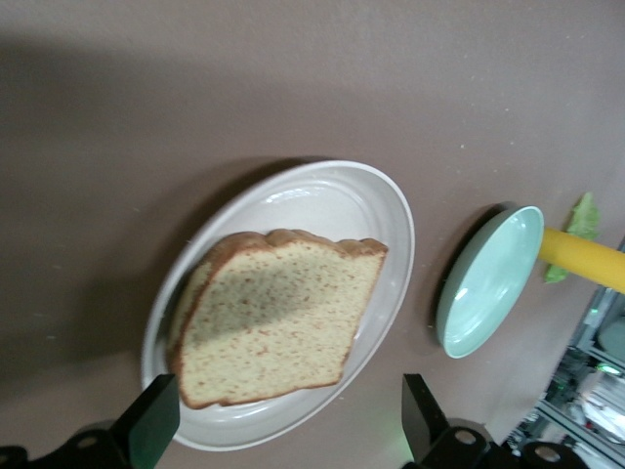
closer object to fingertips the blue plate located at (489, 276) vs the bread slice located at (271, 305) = the bread slice
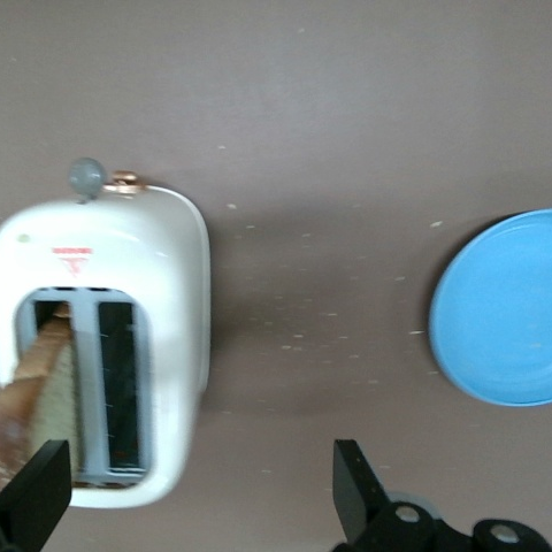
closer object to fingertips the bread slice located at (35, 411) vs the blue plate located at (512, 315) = the bread slice
